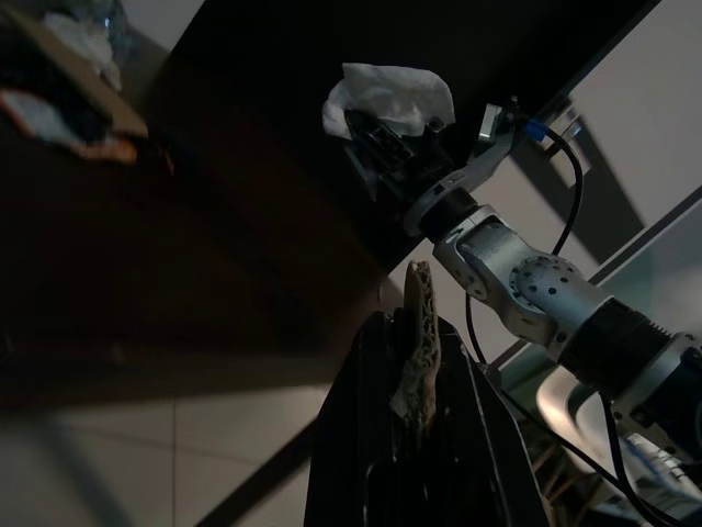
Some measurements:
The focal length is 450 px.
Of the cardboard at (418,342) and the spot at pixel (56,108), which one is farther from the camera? spot at pixel (56,108)
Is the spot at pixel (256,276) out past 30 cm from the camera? Yep
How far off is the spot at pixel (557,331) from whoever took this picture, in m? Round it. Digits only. 0.30
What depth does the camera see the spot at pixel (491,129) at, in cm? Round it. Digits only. 36
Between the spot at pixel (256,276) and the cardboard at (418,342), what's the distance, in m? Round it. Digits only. 0.39
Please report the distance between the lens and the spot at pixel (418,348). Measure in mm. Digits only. 82
